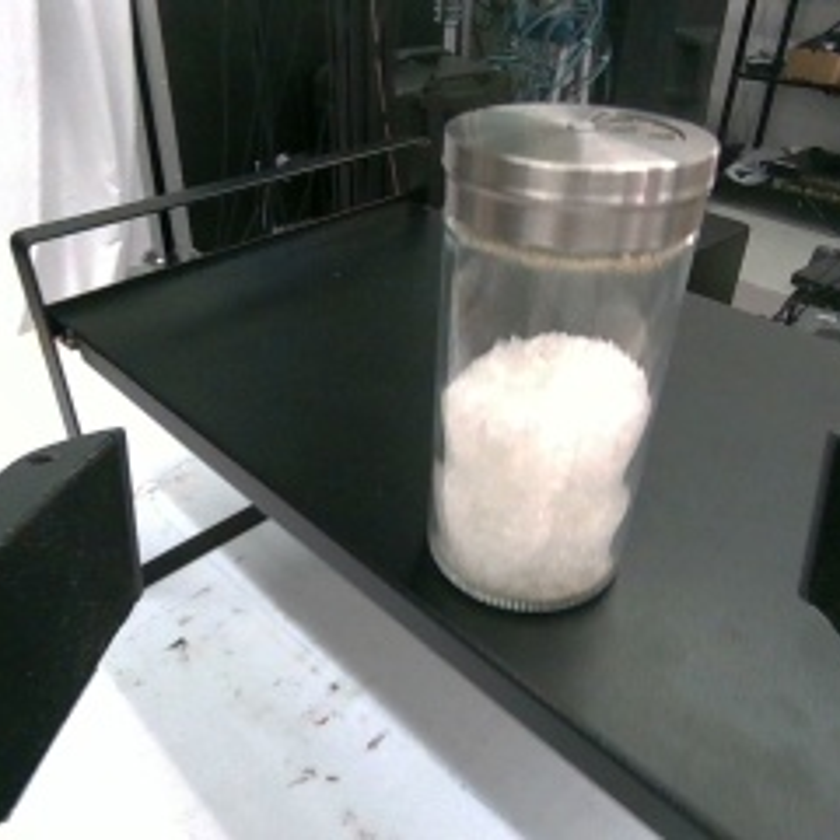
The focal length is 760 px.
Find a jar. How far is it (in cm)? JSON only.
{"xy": [575, 180], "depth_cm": 11.9}
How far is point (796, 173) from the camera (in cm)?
265.0
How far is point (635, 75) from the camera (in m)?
2.096
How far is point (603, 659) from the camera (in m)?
0.162
